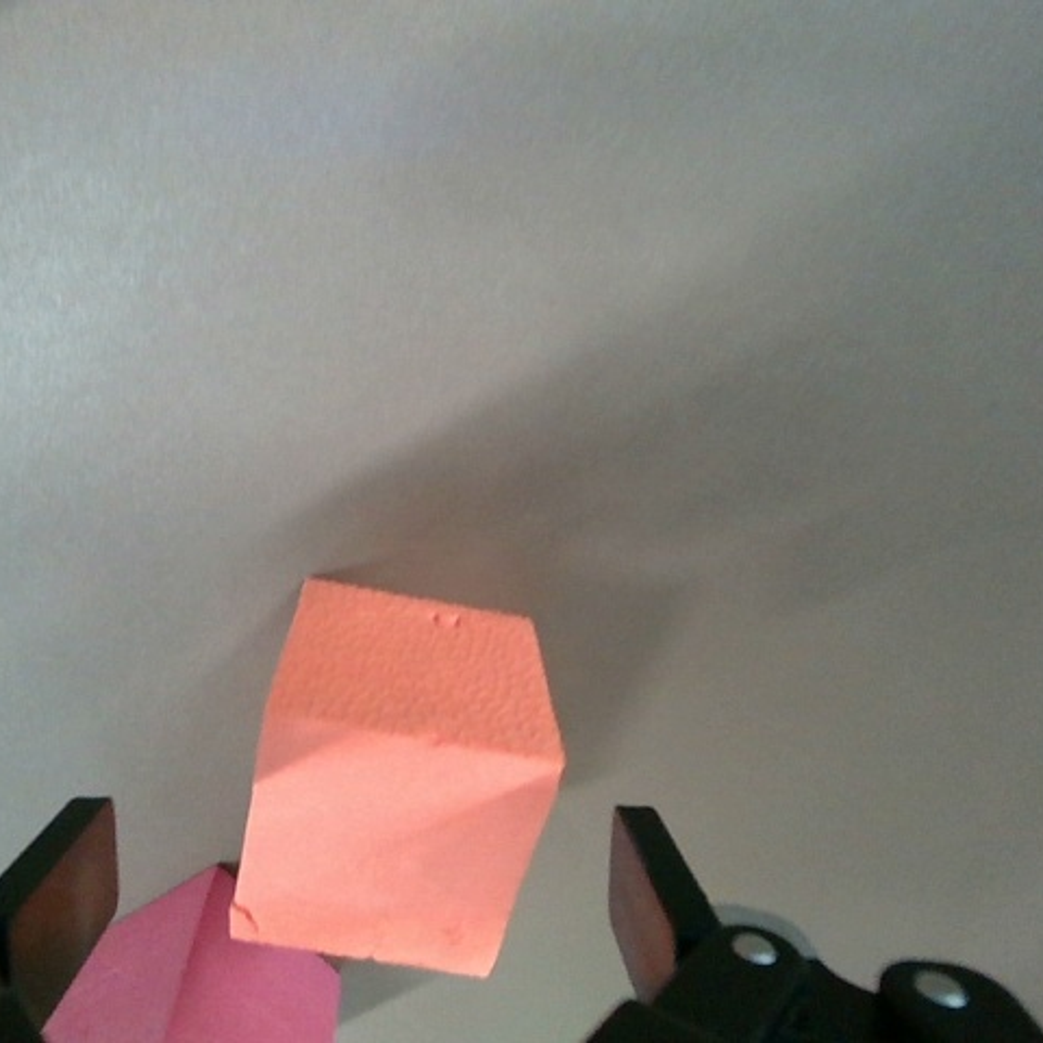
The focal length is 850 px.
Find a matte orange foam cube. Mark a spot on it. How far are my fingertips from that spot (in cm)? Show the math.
Where the fingertips would meet: pixel (364, 849), depth ~ 16.4 cm
Matte orange foam cube: pixel (407, 759), depth ~ 16.4 cm
Forward = object depth - fingertip depth = 16.4 - 16.4 = 0.0 cm
Right of the fingertips ~ 0.8 cm
Down from the fingertips ~ -1.8 cm
Straight-line distance = sqrt(forward**2 + right**2 + down**2) = sqrt(0.0**2 + 0.8**2 + (-1.8)**2) = 2.0 cm
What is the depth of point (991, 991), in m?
0.096
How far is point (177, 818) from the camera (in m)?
0.247
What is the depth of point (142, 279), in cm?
18.7
